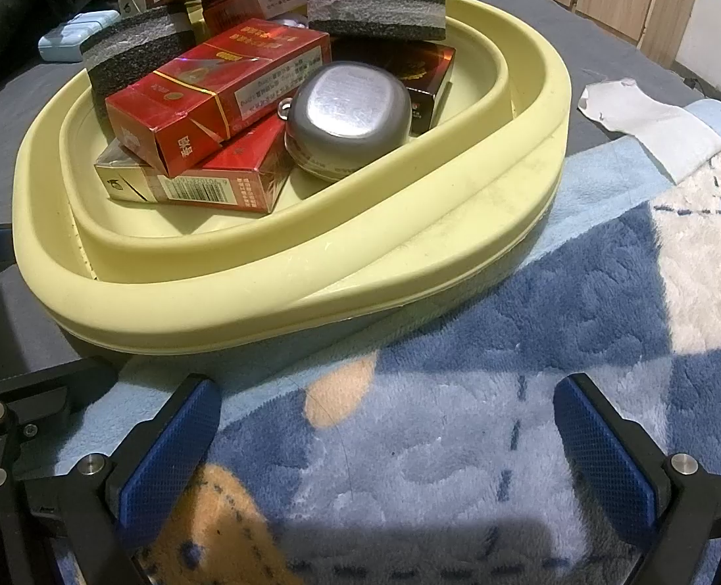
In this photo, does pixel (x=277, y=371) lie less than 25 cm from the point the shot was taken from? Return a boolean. true
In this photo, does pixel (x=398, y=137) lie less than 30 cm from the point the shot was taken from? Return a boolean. true
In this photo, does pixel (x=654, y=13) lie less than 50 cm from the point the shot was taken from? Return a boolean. false
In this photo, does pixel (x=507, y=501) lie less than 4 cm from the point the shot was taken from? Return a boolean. false
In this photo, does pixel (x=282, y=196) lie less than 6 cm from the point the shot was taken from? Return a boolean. false
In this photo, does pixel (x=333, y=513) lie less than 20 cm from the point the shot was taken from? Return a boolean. true
